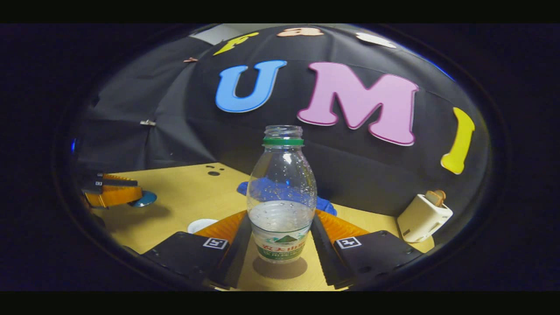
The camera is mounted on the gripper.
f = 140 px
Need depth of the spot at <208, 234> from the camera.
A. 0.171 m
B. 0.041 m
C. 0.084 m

C. 0.084 m

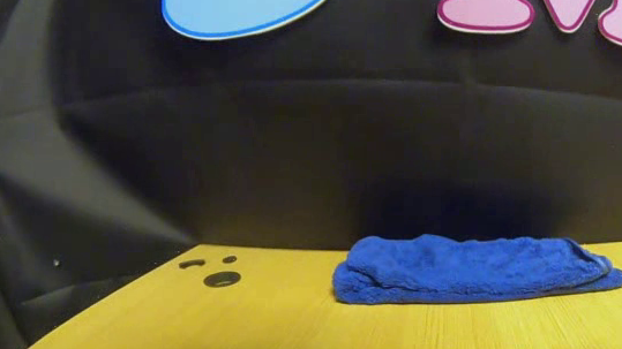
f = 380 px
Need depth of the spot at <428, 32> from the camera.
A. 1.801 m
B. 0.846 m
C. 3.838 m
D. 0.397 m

D. 0.397 m

